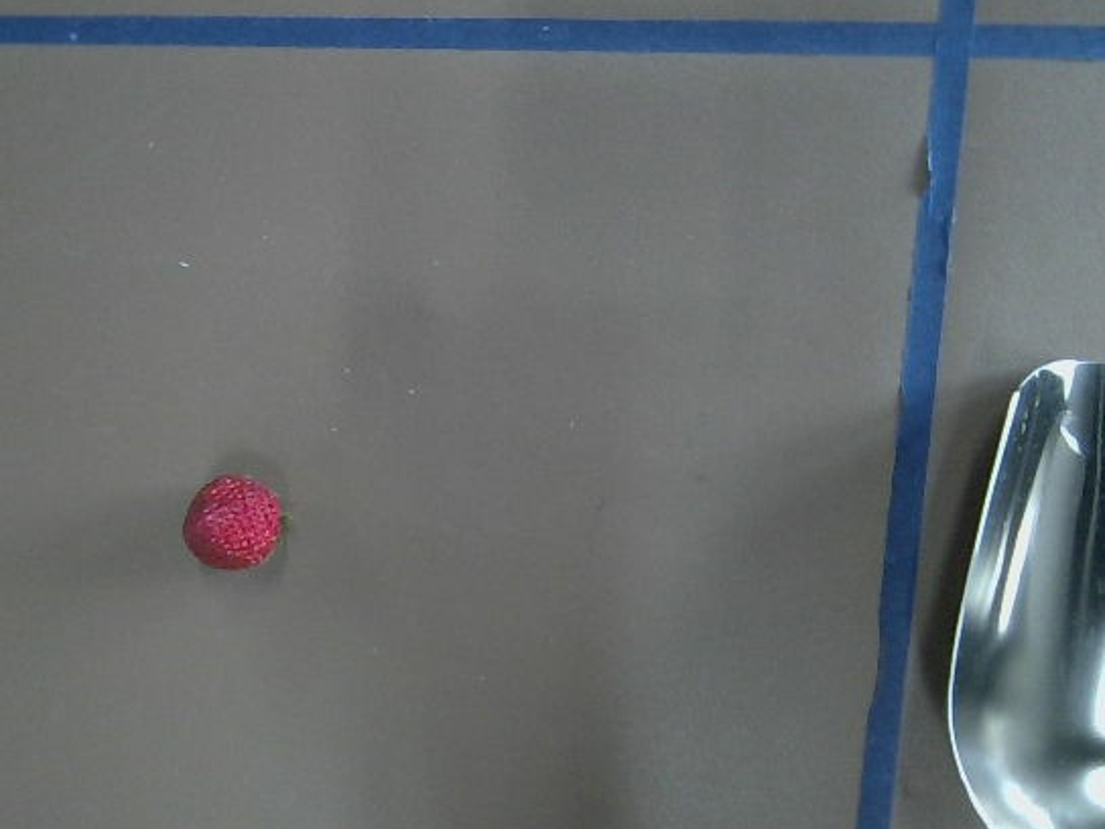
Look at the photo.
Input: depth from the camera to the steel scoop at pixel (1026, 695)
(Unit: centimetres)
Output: 27.0
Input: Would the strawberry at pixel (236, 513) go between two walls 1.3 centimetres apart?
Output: no
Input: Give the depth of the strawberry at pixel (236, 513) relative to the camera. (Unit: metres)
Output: 0.297
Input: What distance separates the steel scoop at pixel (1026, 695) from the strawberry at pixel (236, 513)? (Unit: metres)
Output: 0.241
